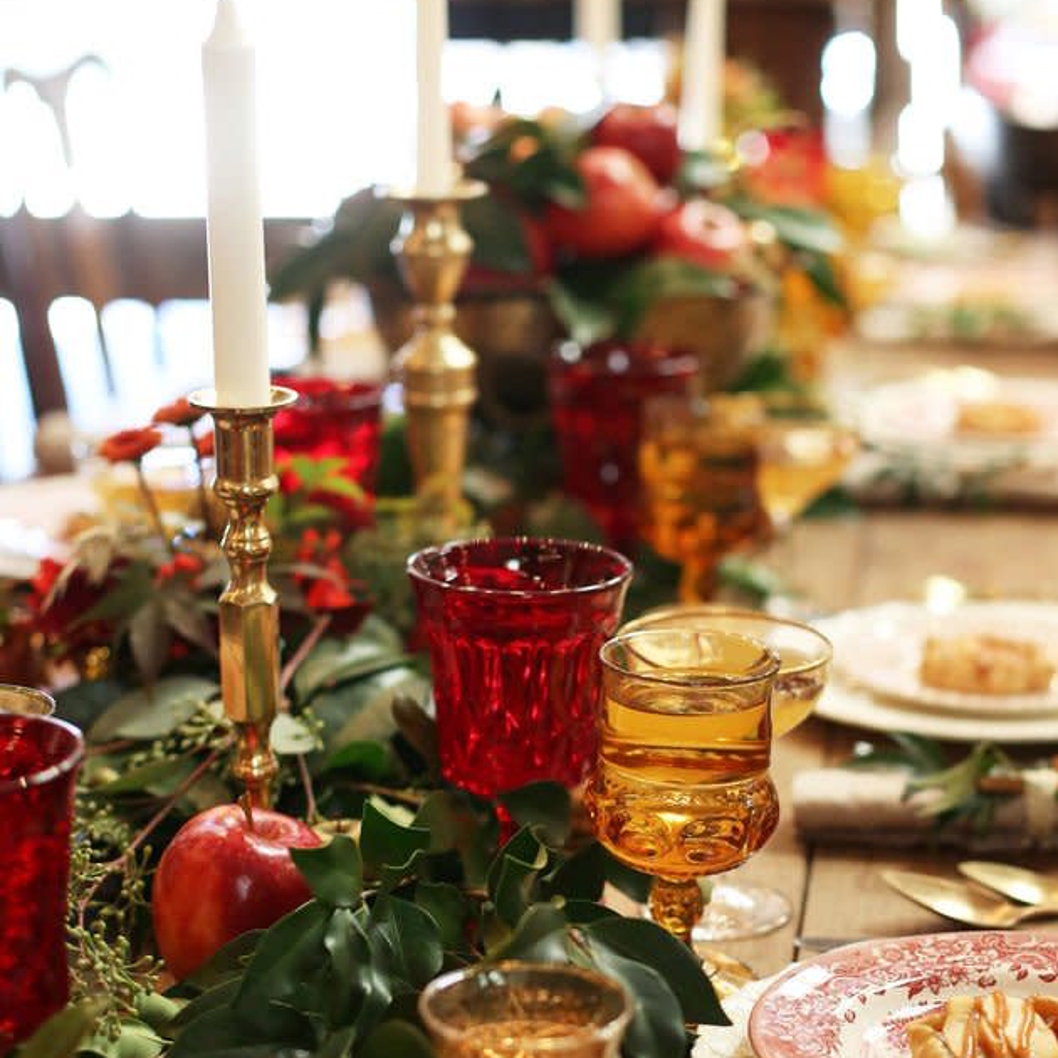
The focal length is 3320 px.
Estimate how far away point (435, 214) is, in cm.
215.4
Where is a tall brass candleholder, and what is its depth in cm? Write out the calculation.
Position in the image: (246, 583)
Endpoints: (242, 405), (254, 801)
Span in the image = √((254 − 242)² + (801 − 405)²) = 396 px
Physical span ≈ 20.4 cm
Distance from the camera = focal length × physical span ÷ span in the image = 3320 × 20.4 ÷ 396 = 171.0 cm
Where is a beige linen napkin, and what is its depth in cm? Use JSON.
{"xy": [1018, 481], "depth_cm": 276.3}
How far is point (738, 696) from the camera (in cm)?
166.9
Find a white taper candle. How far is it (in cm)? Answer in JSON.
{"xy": [232, 210], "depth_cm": 165.2}
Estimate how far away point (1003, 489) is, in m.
2.76
